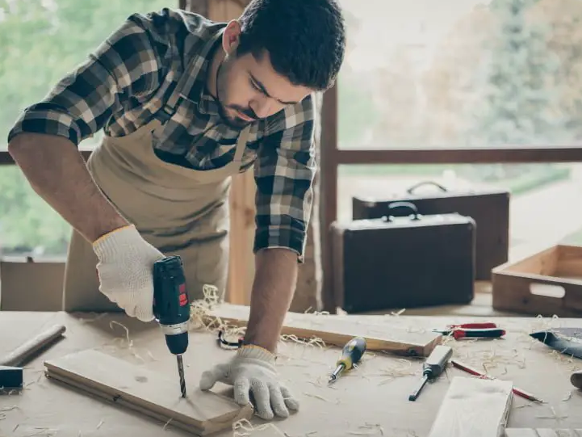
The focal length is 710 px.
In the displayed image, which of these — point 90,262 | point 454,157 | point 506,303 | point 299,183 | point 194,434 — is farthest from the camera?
point 454,157

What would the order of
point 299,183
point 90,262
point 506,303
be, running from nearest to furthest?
point 299,183
point 90,262
point 506,303

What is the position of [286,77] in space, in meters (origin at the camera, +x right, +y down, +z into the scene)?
(-0.01, -0.31, 1.60)

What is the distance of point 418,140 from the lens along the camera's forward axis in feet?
11.5

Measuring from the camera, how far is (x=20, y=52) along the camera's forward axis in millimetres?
3430

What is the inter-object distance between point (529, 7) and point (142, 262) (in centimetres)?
255

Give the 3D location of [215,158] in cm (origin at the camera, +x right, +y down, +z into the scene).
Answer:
(-22, -17, 206)

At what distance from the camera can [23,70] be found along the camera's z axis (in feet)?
11.3

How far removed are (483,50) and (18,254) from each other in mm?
2537

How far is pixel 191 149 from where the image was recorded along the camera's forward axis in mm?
2049

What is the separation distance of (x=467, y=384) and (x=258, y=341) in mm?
496

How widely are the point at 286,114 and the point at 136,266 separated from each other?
62 cm

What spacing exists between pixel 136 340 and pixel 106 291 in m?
0.38

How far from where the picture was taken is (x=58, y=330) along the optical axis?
189 centimetres

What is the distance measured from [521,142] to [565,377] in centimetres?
201

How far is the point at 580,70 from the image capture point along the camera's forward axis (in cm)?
339

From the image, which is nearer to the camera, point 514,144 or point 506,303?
point 506,303

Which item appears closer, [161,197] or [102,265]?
[102,265]

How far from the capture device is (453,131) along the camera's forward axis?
11.4 ft

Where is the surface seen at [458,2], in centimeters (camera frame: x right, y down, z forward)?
(78, -101, 334)

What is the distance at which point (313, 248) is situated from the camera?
10.6 ft

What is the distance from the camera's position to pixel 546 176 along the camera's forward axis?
350 cm

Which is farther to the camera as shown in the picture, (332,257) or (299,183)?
(332,257)
